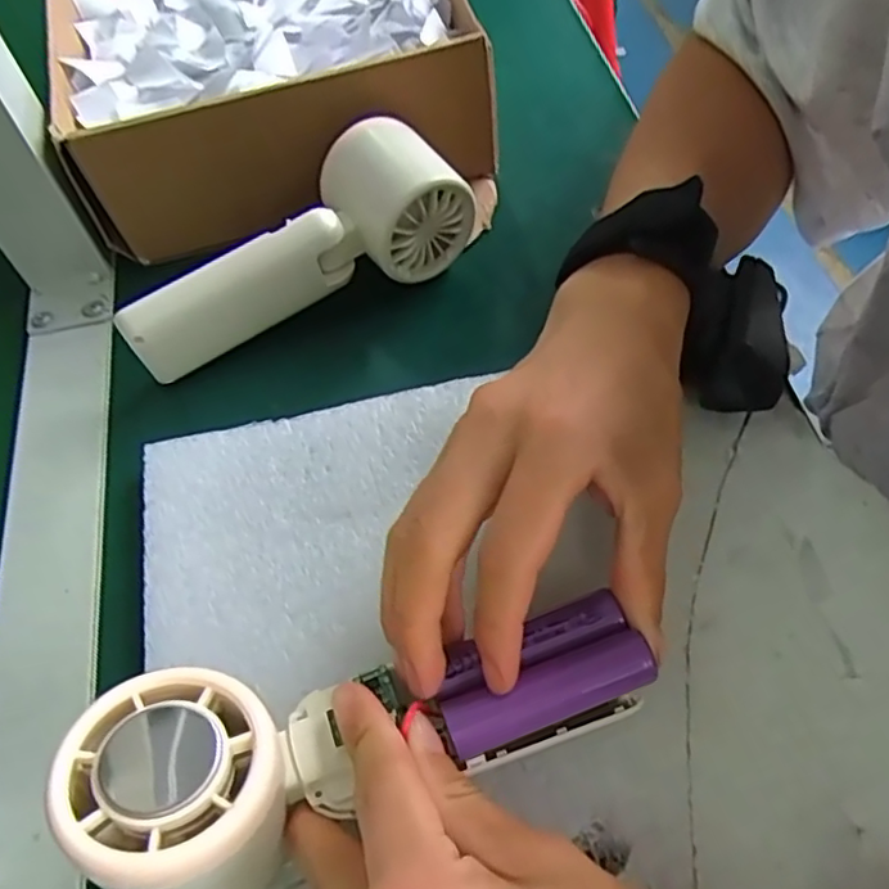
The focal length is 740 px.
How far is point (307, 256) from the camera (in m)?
0.308
